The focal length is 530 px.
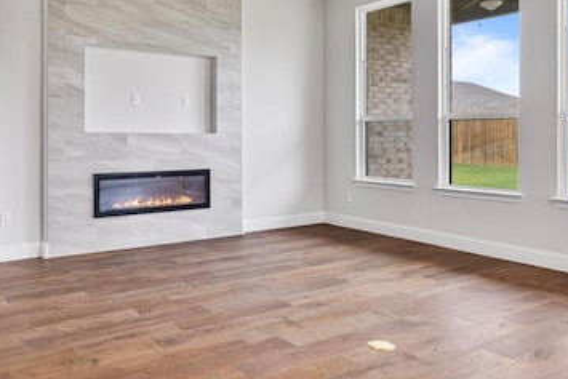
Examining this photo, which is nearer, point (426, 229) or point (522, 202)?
point (522, 202)

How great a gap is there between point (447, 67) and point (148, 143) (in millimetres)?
3139

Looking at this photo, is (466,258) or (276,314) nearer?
(276,314)

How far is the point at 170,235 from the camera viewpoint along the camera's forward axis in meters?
5.64

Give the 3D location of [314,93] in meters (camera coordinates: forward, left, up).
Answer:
(6.74, -0.39, 1.23)

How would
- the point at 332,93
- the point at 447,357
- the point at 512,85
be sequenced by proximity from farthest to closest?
the point at 332,93 > the point at 512,85 > the point at 447,357

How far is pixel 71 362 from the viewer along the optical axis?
272 cm

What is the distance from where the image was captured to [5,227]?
4806 mm

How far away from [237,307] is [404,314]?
105cm

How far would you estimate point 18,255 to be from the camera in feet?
16.0

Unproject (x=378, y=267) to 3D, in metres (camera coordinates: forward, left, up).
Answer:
(4.58, -0.79, -0.64)

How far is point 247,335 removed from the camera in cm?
307

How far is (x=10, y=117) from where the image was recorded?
15.5ft

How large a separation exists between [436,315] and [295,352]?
41.0 inches

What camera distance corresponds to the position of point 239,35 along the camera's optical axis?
5.93m

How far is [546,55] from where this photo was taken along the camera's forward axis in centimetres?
440

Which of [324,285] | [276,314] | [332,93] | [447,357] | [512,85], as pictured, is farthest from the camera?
[332,93]

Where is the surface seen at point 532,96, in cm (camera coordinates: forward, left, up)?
(456, -213, 80)

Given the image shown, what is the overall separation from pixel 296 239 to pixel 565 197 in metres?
2.64

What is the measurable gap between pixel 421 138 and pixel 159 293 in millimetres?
3134

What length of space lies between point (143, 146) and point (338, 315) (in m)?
2.93

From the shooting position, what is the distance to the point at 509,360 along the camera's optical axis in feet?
9.02

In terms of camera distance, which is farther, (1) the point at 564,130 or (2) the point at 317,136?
(2) the point at 317,136
